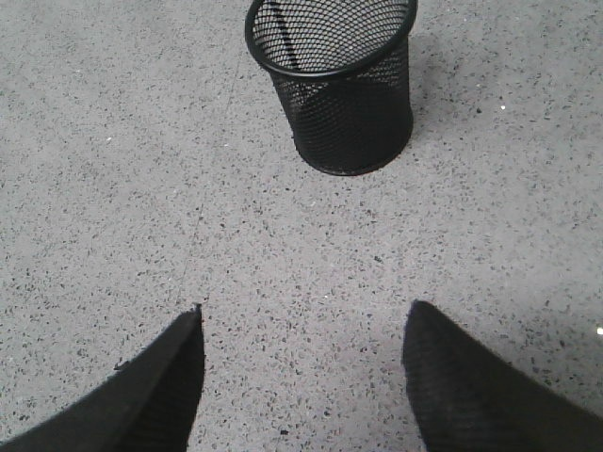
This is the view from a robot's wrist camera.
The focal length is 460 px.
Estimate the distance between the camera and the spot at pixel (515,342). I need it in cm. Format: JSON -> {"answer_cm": 23.5}
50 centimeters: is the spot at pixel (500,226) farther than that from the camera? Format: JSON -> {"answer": false}
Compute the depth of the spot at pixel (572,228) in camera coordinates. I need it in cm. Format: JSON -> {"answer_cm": 25.5}
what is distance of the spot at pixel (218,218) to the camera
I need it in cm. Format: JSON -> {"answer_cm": 31.0}
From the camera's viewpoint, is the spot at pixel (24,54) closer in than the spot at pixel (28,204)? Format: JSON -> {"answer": false}
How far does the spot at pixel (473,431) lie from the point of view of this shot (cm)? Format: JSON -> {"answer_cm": 7.6}
